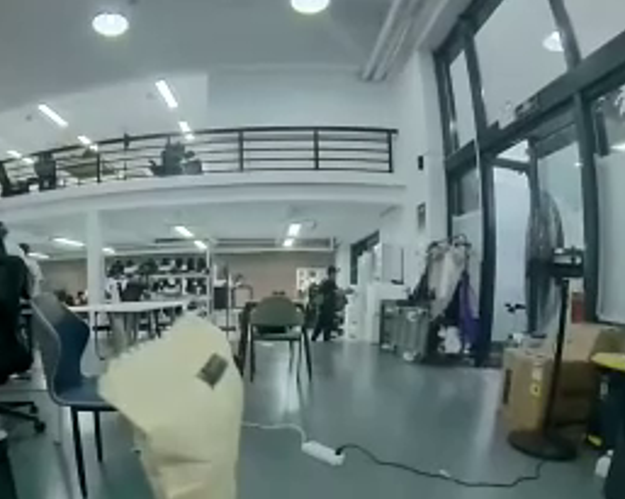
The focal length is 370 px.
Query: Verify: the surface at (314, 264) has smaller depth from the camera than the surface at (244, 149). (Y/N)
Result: N
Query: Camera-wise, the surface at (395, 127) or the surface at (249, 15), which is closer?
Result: The surface at (249, 15)
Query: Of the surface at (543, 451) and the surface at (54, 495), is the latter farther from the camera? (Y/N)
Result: N
